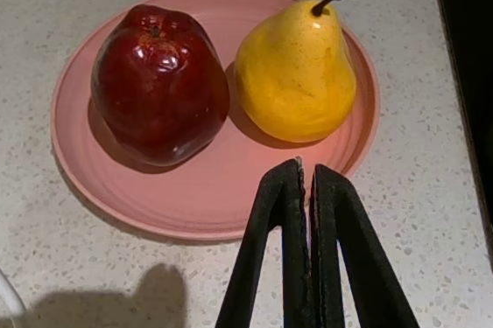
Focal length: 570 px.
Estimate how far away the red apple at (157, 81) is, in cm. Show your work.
Actual span ≈ 7.8 cm
Edges: (119, 23), (202, 148)
Span in the image = √((202 − 119)² + (148 − 23)²) = 150 px
Depth = focal length × actual span / span in the image = 570 × 7.8 / 150 = 29.6 cm
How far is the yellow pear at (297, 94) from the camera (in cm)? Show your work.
Actual span ≈ 7.4 cm
Edges: (285, 10), (305, 142)
Span in the image = √((305 − 285)² + (142 − 10)²) = 134 px
Depth = focal length × actual span / span in the image = 570 × 7.4 / 134 = 31.5 cm
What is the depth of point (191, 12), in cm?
39.6
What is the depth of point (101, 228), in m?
0.326
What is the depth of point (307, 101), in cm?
31.8
